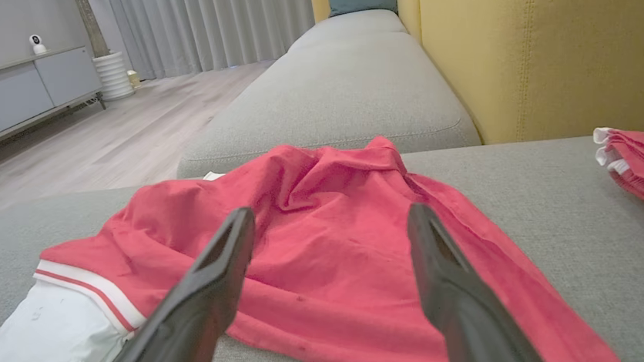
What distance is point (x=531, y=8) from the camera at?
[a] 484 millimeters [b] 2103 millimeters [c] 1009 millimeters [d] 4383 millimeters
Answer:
a
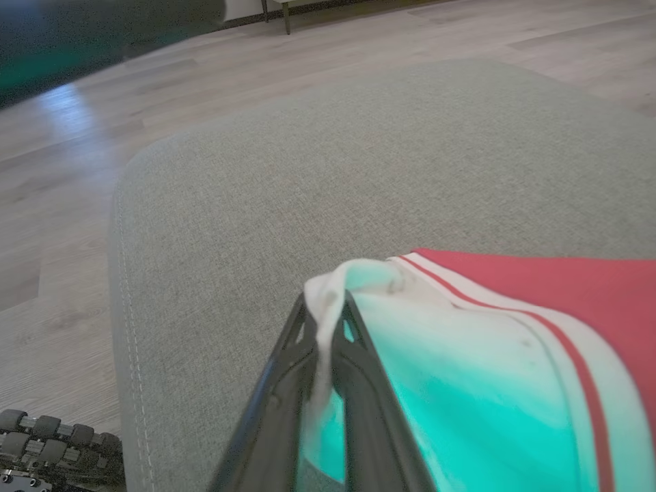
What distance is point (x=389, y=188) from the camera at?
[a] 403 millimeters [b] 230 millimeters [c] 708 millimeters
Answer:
b
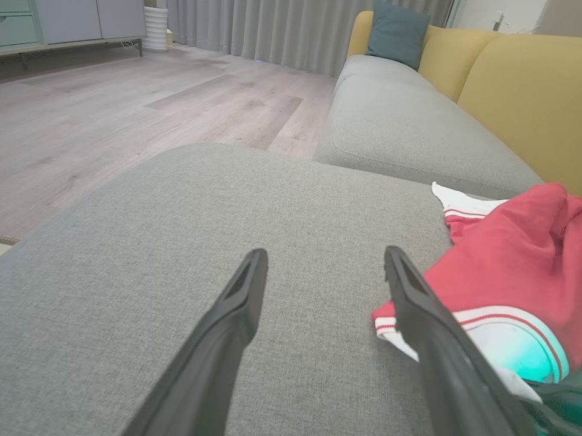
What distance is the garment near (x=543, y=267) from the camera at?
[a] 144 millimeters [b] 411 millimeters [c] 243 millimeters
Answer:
c
